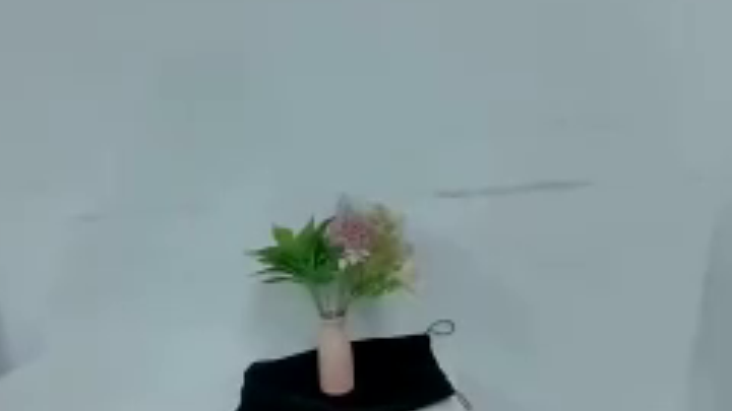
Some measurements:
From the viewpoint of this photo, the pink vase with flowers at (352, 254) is 25.0 inches away.
